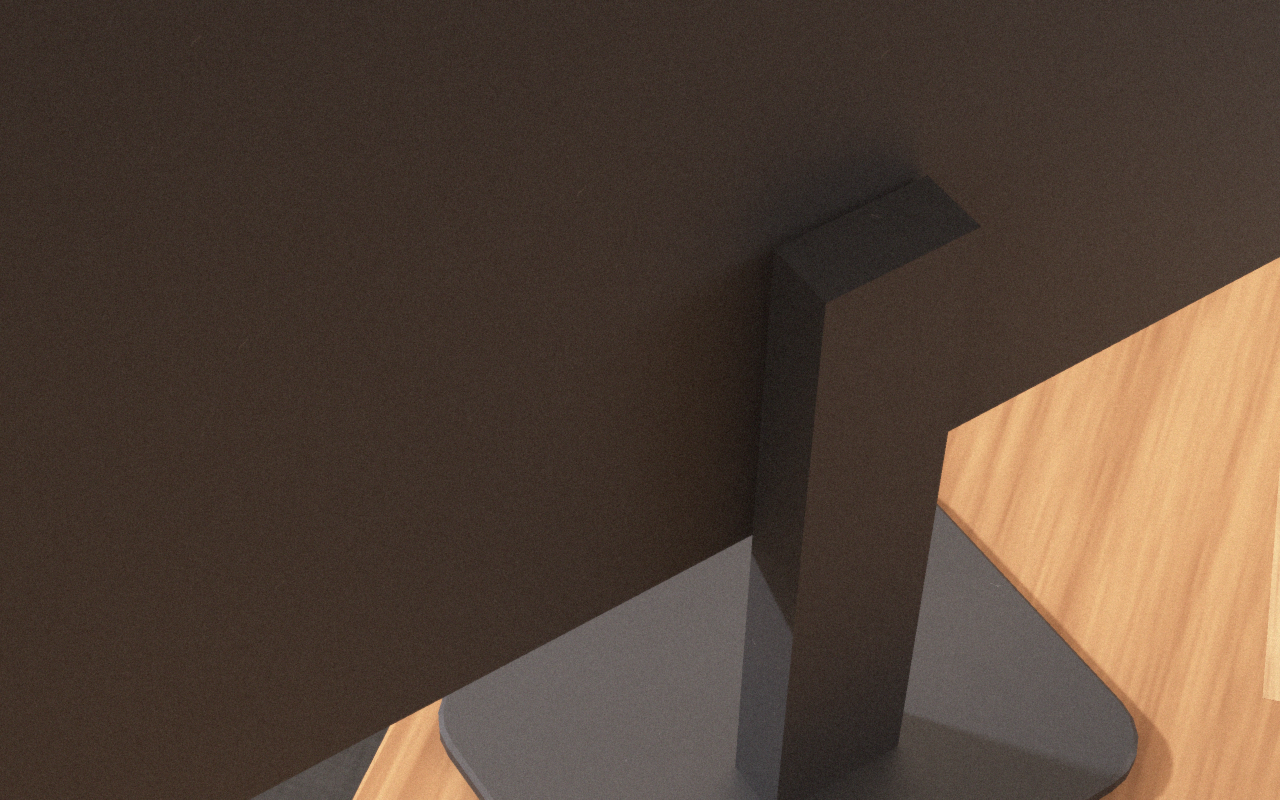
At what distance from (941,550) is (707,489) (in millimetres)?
225

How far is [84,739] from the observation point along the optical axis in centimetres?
70.6

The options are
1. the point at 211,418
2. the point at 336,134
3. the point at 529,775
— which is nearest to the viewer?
the point at 336,134

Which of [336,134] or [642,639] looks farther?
[642,639]

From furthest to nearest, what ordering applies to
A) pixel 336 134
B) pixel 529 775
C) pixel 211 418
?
pixel 529 775, pixel 211 418, pixel 336 134

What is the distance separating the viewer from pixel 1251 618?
1.000 metres

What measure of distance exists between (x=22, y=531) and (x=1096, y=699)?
1.526 feet

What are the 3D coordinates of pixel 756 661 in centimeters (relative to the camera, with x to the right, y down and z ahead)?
(3.9, 8.9, 88.1)

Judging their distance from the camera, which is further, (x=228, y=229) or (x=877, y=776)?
(x=877, y=776)

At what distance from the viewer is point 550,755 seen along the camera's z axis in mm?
944

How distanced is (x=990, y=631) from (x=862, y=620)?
0.132 metres

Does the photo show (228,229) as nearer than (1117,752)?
Yes

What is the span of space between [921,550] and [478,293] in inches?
9.38

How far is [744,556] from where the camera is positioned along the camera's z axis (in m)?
1.004

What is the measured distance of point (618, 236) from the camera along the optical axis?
694 millimetres

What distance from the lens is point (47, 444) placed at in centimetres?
61.9

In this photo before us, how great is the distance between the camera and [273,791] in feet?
5.512

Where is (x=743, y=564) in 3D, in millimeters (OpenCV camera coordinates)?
(40, 63, 1002)

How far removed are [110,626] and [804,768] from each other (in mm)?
315

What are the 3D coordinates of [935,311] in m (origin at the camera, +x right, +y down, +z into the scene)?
(0.086, -0.026, 0.760)

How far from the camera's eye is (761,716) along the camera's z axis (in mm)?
898

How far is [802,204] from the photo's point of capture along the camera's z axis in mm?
733

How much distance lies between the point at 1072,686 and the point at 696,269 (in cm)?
31.6
